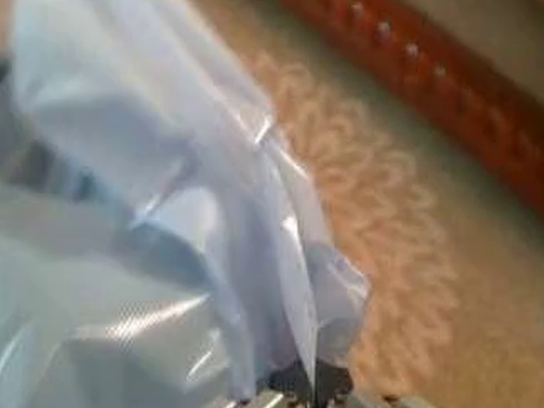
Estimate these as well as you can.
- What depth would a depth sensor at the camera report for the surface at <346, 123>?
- 77.6 cm.
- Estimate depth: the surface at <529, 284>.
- Somewhere near 69.8 cm.
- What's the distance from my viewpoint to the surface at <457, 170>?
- Around 79.5 cm.
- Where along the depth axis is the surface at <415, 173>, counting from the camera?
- About 76.1 cm from the camera.
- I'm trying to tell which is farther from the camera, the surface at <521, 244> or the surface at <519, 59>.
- The surface at <521, 244> is further.
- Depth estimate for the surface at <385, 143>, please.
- It's roughly 77.6 cm from the lens.
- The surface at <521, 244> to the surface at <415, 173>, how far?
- roughly 15.8 cm
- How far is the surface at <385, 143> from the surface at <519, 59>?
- 20.3 cm
